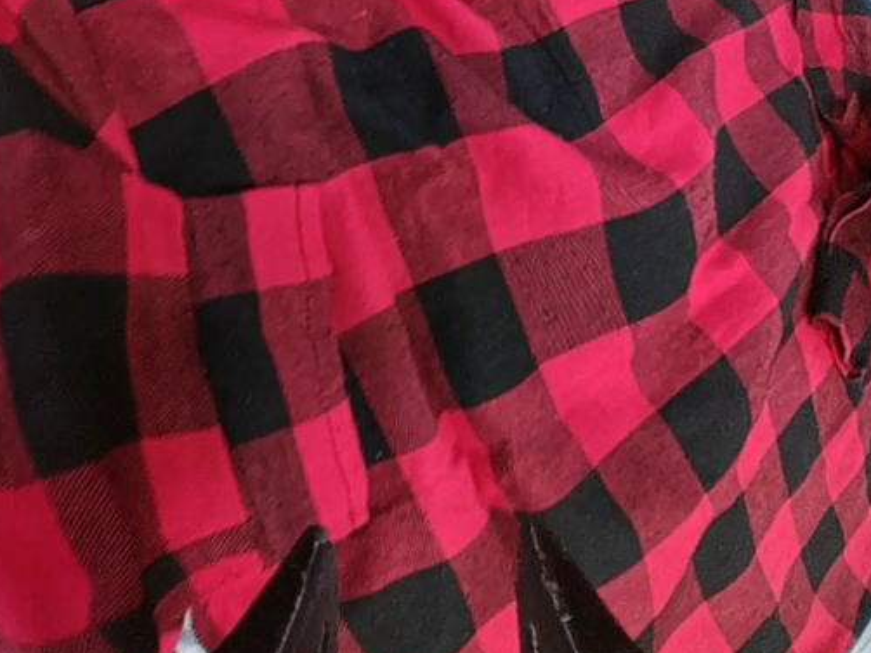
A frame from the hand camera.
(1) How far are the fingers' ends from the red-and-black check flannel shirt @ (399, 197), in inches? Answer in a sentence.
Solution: Measured from the fingertips, the red-and-black check flannel shirt @ (399, 197) is 4.2 inches away.
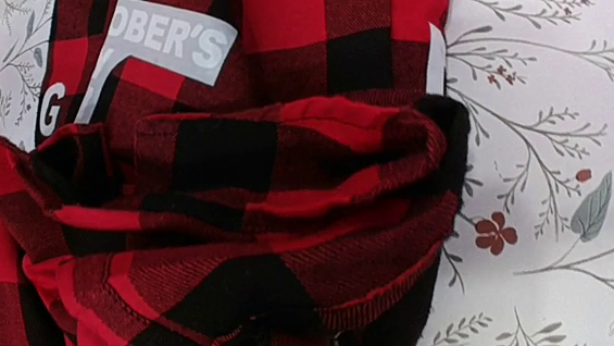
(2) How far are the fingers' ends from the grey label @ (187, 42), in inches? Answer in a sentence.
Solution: Measured from the fingertips, the grey label @ (187, 42) is 4.7 inches away.
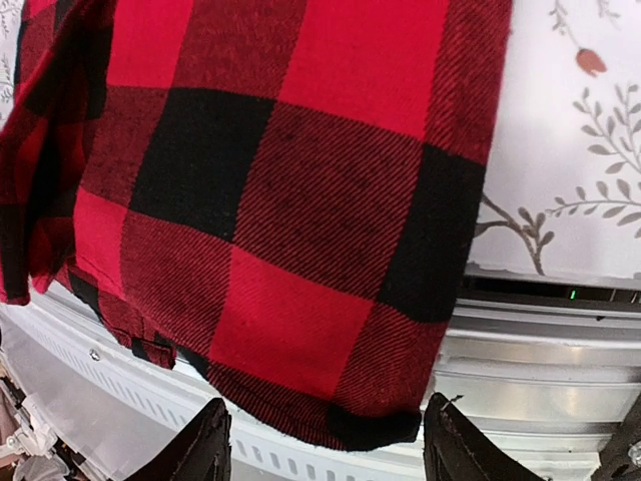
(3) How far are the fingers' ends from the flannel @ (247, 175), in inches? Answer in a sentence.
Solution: Measured from the fingertips, the flannel @ (247, 175) is 2.8 inches away.
